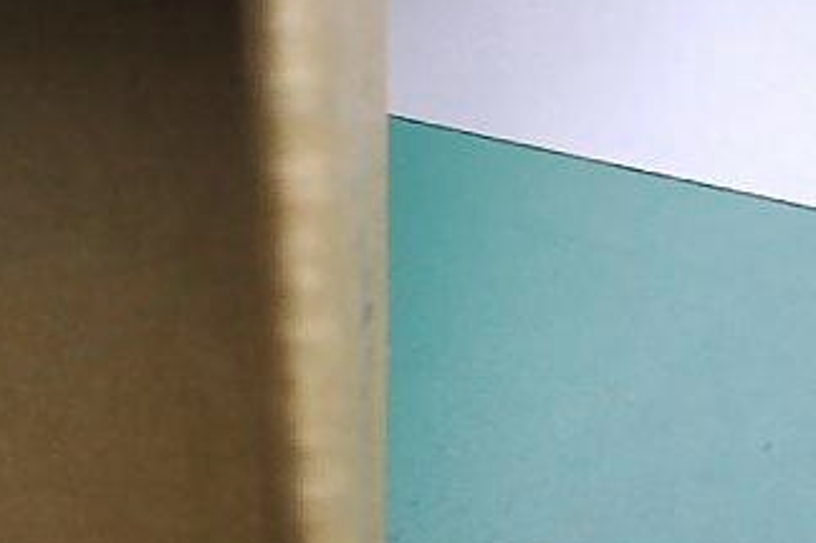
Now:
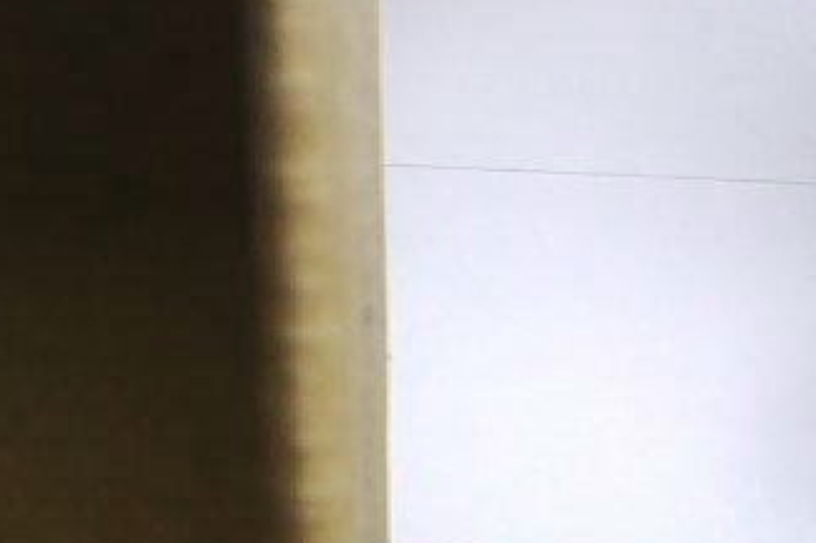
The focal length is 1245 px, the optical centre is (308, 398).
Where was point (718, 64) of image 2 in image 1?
out of view
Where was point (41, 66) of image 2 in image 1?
out of view
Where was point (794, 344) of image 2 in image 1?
out of view
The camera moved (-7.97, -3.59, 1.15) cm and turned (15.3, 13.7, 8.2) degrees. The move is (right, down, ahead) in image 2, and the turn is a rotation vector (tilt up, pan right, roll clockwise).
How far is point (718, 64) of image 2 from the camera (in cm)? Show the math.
Match in image 1: out of view, so can't triangulate
Estimated depth ≈ 203.7 cm
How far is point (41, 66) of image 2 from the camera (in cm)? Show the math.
Match in image 1: out of view, so can't triangulate
Estimated depth ≈ 17.8 cm
